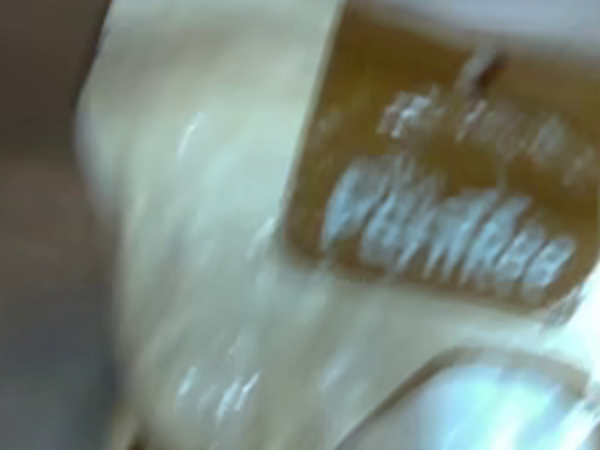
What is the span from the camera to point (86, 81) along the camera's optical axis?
20.1cm

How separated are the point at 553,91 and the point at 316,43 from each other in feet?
0.178

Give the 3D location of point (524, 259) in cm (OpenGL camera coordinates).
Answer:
(4.8, -0.7, -18.2)

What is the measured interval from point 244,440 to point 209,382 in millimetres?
15

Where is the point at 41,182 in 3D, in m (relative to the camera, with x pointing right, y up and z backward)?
(-0.056, 0.009, -0.207)

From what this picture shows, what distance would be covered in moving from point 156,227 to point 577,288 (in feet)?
0.296

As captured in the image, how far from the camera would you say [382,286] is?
0.589ft

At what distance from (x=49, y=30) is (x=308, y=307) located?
0.082 metres

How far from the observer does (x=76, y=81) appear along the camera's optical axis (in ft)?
0.660

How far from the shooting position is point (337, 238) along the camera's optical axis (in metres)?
0.178

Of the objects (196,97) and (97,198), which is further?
(97,198)

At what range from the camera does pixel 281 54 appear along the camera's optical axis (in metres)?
0.185

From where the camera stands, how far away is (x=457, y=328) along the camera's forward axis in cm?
18.4

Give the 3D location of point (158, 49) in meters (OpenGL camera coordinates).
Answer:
(-0.028, 0.036, -0.186)

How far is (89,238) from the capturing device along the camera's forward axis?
0.689 feet

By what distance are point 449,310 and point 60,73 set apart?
3.89 inches

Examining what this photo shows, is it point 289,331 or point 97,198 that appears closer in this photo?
point 289,331

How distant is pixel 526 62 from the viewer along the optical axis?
0.194m

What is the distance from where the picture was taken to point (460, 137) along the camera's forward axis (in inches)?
7.18

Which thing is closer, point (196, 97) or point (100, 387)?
point (196, 97)
